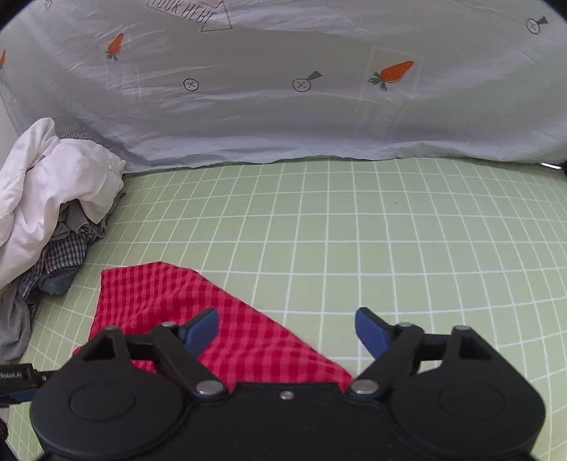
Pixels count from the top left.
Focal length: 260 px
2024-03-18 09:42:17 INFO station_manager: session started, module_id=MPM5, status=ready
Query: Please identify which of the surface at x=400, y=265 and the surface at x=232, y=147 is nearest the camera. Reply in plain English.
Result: The nearer to the camera, of the surface at x=400, y=265 and the surface at x=232, y=147, is the surface at x=400, y=265.
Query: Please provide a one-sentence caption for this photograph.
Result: A black two-fingered gripper is positioned above a red cloth on a pale green gridded surface, with a heap of fabric to the left.
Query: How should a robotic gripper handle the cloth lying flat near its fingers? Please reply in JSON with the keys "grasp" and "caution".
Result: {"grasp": "Pinch an edge or corner of the cloth and lift it slowly.", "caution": "Avoid pressing the fingers hard against the surface beneath the cloth."}
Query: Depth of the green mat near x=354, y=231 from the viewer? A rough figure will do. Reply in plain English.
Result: The camera sees the green mat near x=354, y=231 at a depth of 327 mm.
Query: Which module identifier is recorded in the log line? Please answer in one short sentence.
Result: The recorded module identifier is MPM5.
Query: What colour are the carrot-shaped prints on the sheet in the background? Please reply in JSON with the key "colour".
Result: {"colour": "orange"}
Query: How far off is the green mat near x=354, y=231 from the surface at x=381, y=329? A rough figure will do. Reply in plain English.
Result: Between the surface at x=381, y=329 and the green mat near x=354, y=231, the distance is 242 mm.
